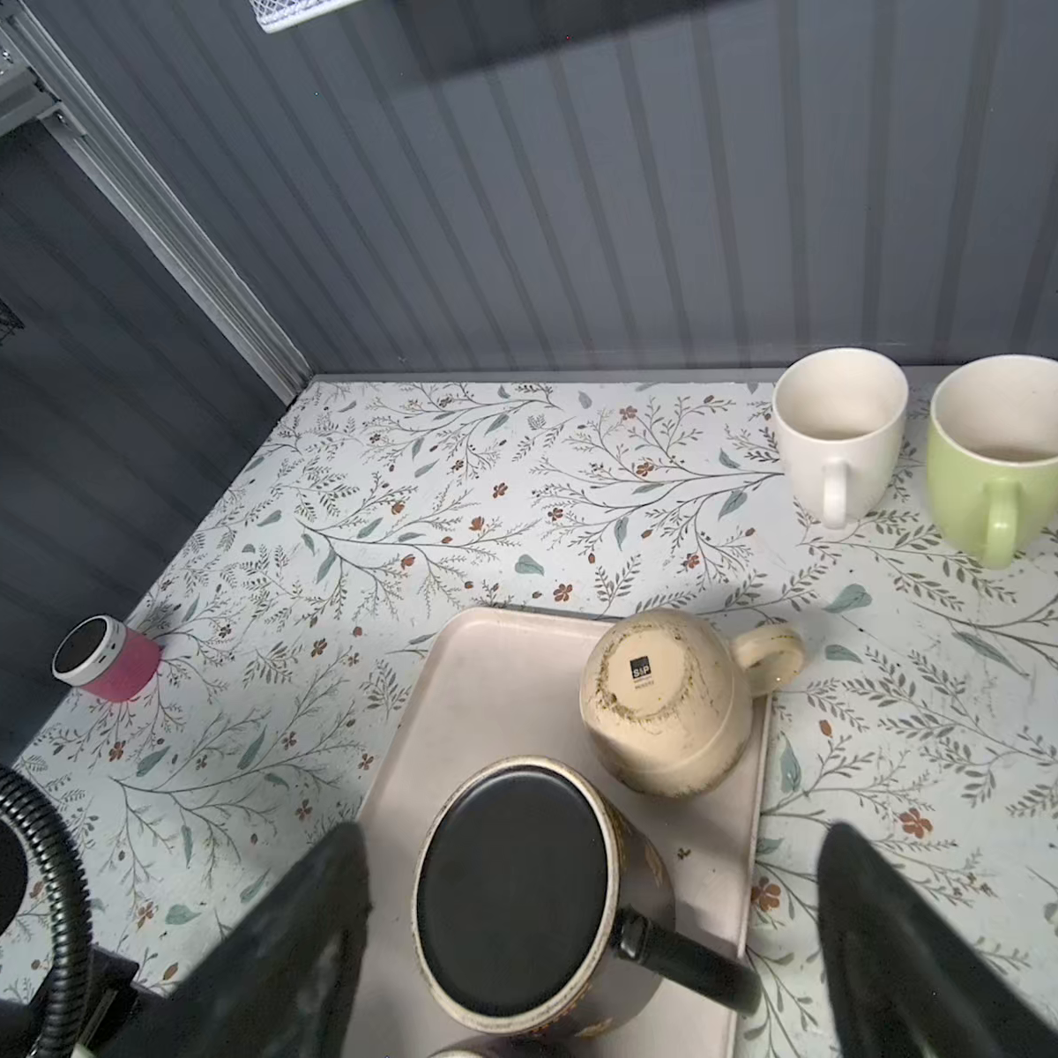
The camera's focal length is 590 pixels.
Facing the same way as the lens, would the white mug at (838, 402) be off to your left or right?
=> right
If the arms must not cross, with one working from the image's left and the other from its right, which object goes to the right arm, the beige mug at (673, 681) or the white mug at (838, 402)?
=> the white mug
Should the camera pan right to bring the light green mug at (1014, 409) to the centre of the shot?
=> yes
